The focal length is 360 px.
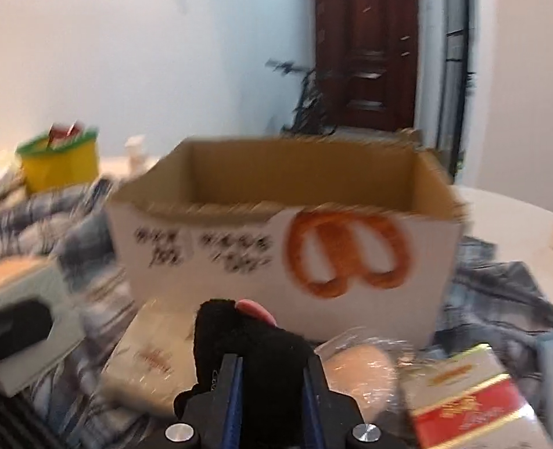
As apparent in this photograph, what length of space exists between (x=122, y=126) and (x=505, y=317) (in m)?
1.135

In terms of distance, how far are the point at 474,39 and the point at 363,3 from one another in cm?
193.5

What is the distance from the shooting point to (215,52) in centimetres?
159.6

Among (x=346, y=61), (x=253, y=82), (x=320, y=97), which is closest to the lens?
(x=253, y=82)

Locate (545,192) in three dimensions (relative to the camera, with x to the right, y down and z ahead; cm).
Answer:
(125.6, -19.8, 132.4)

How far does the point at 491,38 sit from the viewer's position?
1.176 meters

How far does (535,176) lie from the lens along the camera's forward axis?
4.316ft

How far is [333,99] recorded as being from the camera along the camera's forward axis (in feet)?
13.111

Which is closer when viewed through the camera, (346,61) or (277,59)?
(277,59)

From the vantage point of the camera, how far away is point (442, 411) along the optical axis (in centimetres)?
14.0

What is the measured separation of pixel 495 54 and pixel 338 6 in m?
2.898

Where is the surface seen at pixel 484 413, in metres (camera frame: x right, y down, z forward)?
(0.099, 0.084, 0.128)

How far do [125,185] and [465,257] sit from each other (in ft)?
1.002

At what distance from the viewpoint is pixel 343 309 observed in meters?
0.201

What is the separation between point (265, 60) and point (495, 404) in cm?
248.8

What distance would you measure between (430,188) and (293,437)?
0.634 feet

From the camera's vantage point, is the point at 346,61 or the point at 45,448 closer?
the point at 45,448

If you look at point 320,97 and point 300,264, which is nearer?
point 300,264

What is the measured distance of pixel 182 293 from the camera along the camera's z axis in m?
0.224

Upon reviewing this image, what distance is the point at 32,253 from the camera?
0.292 m

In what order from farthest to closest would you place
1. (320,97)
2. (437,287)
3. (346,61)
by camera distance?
(346,61) > (320,97) > (437,287)

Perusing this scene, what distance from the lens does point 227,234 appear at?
0.197 m

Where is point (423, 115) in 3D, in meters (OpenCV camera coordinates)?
(1.532, -1.180, 3.433)
